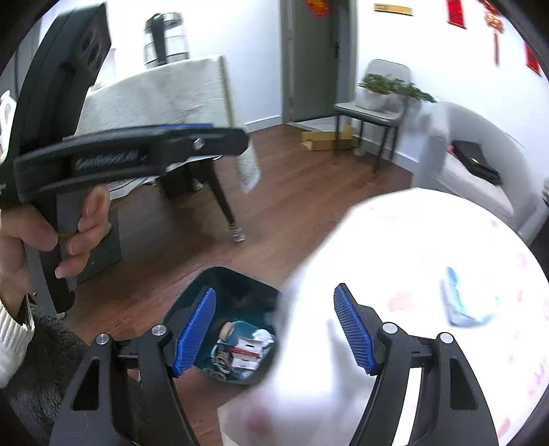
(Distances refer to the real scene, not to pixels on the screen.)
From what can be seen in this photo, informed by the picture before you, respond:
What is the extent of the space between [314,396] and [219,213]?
102.4 centimetres

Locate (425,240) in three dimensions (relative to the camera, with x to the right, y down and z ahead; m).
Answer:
(0.174, 0.010, 0.195)

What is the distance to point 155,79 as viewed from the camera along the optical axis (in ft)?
1.086

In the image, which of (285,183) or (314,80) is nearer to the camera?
(285,183)

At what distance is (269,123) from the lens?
6.854ft

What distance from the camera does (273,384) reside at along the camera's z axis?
0.114 metres

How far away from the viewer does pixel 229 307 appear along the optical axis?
60.9 cm

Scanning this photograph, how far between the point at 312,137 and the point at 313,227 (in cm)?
103.8

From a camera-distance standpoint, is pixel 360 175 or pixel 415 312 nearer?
pixel 415 312

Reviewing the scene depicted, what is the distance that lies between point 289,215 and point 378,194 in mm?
579

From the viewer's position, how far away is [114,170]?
7.1cm

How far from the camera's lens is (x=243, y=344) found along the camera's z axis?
561 millimetres

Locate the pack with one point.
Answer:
(467, 302)

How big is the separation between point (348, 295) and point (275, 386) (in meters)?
0.079

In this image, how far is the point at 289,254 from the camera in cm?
85.4

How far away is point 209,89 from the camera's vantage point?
16.73 inches

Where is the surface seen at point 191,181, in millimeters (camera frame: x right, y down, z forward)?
(-490, -299, 1177)

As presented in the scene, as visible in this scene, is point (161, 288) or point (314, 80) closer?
point (161, 288)

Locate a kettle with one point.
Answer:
(165,38)
